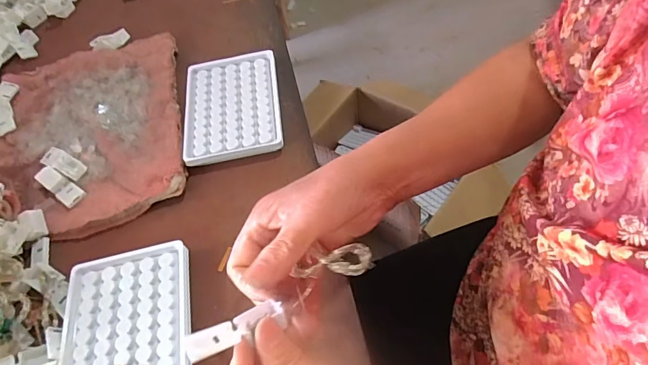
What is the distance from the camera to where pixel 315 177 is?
27.1 cm

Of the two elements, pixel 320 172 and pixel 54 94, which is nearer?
pixel 320 172

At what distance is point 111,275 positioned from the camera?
344 mm

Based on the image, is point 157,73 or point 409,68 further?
point 409,68

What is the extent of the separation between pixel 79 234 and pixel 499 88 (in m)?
0.380

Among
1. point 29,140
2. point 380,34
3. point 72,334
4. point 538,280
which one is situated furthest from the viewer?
point 380,34

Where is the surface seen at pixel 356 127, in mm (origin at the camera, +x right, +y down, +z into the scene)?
(97, -162, 1262)

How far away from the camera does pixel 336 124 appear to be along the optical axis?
47.57 inches

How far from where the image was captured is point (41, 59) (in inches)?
21.45

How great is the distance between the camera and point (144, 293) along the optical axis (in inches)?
13.03

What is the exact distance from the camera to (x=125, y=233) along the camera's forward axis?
1.259 feet

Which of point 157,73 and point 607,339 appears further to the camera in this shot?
point 157,73

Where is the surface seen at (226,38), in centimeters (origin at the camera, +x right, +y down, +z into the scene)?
(-11.6, -17.1, 50.7)

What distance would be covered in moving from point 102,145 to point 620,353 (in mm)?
444

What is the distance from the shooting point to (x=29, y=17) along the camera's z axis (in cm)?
58.2

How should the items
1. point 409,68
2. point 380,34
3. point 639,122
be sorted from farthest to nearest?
point 380,34 → point 409,68 → point 639,122

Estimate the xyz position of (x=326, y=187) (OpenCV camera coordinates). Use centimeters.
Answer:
(0.2, 0.3, 25.9)

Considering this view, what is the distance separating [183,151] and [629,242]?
0.351m

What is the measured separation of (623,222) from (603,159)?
3.4 cm

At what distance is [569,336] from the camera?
24.2 cm

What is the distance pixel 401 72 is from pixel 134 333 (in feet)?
3.979

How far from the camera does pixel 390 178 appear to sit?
28.5cm

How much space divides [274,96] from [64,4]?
0.377 metres
